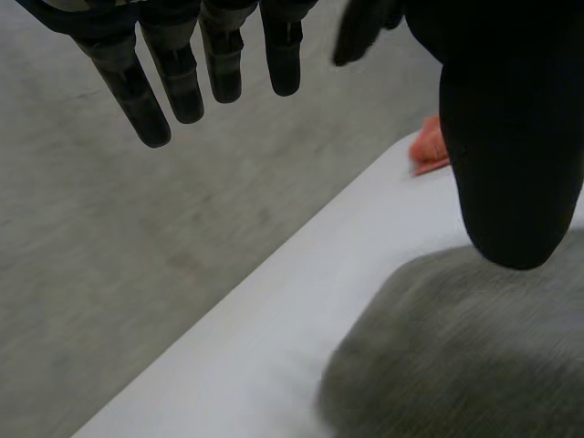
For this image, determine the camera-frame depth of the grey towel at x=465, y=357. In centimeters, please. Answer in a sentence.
In camera coordinates, the grey towel at x=465, y=357 has a depth of 23.8 cm.
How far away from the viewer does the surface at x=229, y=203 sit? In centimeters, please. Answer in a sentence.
The surface at x=229, y=203 appears at a camera distance of 70.4 cm.
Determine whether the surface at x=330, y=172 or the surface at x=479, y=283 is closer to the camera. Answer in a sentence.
Weighing the surface at x=330, y=172 against the surface at x=479, y=283 for camera distance, the nearer is the surface at x=479, y=283.
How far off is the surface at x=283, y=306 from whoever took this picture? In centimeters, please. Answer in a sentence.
From the viewpoint of this photo, the surface at x=283, y=306 is 47.9 cm away.
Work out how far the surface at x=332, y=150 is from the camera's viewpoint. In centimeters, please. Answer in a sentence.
In this image, the depth of the surface at x=332, y=150 is roughly 83.5 cm.
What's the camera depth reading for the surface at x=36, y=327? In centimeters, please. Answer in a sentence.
The surface at x=36, y=327 sits 54.0 cm from the camera.
